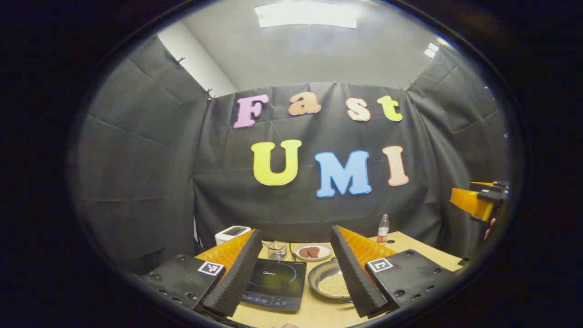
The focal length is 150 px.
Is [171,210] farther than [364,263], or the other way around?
[171,210]

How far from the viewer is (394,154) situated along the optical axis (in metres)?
0.88

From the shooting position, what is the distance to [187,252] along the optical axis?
655 millimetres

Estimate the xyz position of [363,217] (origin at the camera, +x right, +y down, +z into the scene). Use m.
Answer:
(0.476, 0.374, 0.825)

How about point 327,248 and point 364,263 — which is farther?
point 327,248

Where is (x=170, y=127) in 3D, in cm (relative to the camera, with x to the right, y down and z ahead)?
(-89.2, -33.3, 76.0)

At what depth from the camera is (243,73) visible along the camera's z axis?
224.7cm

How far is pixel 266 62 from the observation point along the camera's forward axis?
202.5cm

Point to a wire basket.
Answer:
(276, 249)

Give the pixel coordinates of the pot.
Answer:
(329, 283)

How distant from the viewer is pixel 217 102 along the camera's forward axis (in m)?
1.22

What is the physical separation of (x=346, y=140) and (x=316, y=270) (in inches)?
35.62

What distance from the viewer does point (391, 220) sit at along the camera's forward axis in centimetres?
78.1

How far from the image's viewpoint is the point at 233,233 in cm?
64.1

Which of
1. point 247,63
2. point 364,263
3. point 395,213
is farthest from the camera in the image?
point 247,63

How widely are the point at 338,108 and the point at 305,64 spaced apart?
1.98 m

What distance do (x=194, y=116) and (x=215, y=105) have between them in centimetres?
28.1

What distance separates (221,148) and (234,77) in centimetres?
242.3

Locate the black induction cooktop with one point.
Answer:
(275, 282)

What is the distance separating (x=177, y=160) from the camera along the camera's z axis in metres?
0.82

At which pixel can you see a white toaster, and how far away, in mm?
(232, 233), 626 mm
